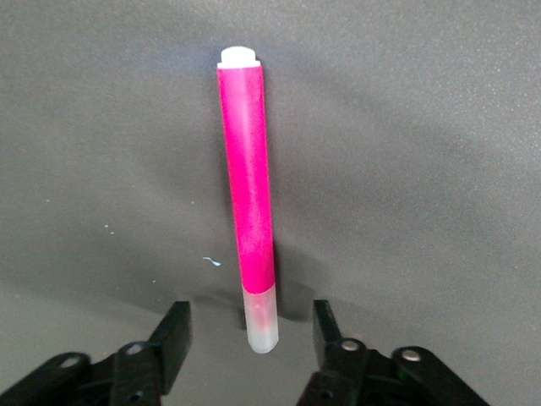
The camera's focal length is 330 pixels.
1. What's the depth of the point at (461, 309) in this frame?
~6.1 inches
2. What's the depth of the point at (201, 361) in this frame?
~7.1 inches
3. What's the depth of the point at (275, 145) in this frame?
~5.1 inches
4. What's the depth of the point at (364, 77) in this frame?
~4.6 inches
5. What's the depth of the point at (451, 95) in this frame?
~4.6 inches
6. What's the depth of the point at (196, 390) in this frame?
~7.5 inches
